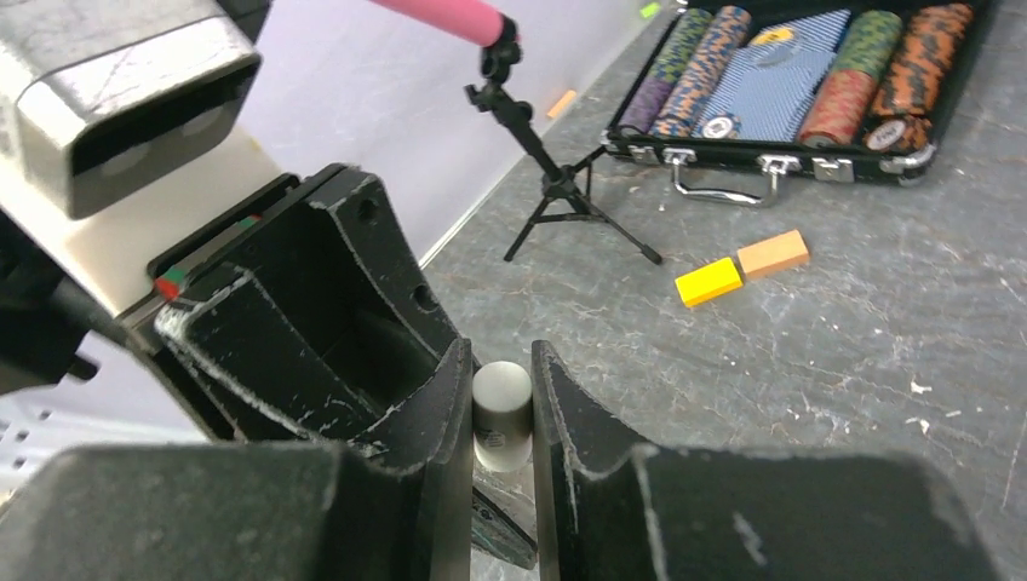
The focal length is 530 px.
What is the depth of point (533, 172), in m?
0.672
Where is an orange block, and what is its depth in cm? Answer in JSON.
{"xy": [779, 253], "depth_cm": 42.8}
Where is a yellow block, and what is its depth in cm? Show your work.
Location: (711, 281)
Opposite edges: (679, 294), (736, 270)
Apparent size = sqrt((736 - 679)^2 + (294 - 270)^2) = 62 px
Real size: about 5.0 cm
Depth = focal length * real size / apparent size = 530 * 5.0 / 62 = 42.7 cm
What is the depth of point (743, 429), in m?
0.388
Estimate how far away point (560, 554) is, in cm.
6.3
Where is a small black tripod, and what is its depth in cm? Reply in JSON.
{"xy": [500, 55], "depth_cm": 43.2}
